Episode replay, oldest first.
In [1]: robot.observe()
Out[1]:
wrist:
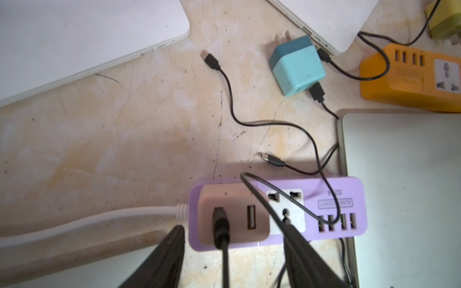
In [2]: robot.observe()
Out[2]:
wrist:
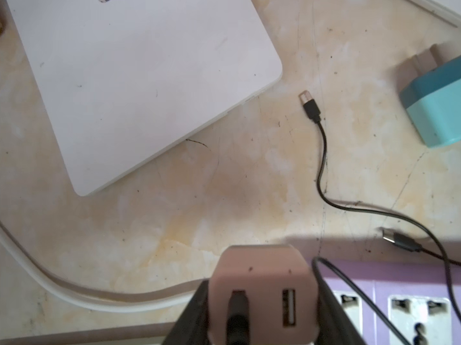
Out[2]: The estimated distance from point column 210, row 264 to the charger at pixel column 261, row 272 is 11.9 cm.
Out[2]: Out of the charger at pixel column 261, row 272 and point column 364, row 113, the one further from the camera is point column 364, row 113.
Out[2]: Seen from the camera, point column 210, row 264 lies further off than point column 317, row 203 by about 2.9 cm.
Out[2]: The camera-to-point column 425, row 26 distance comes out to 13.9 cm.
